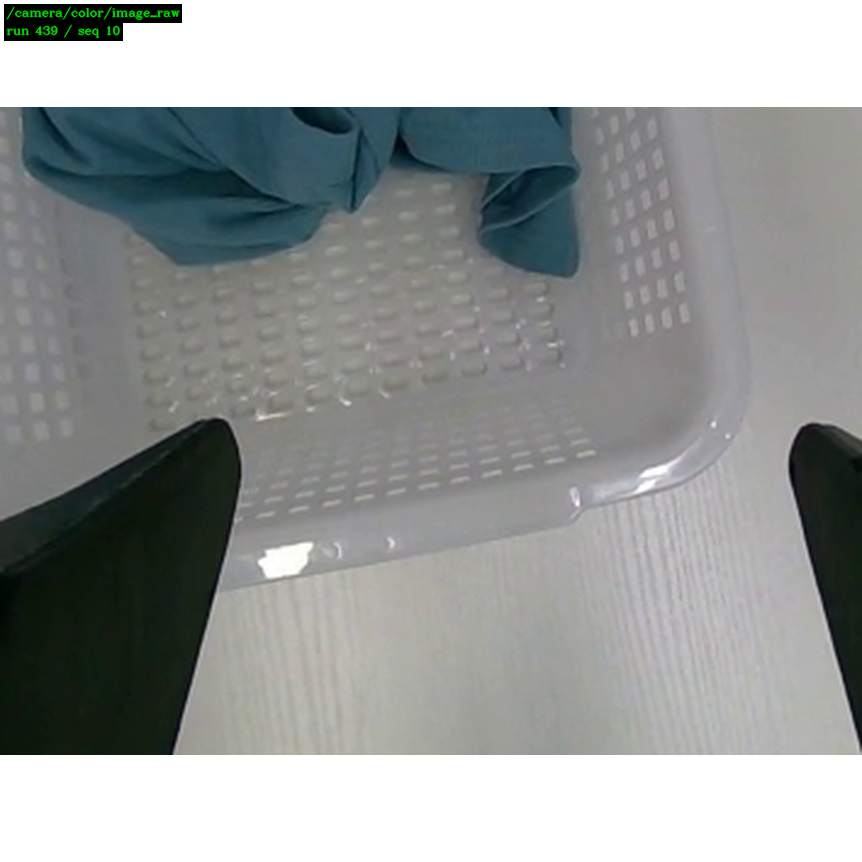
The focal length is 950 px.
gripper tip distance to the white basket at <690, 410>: 15.9 cm.
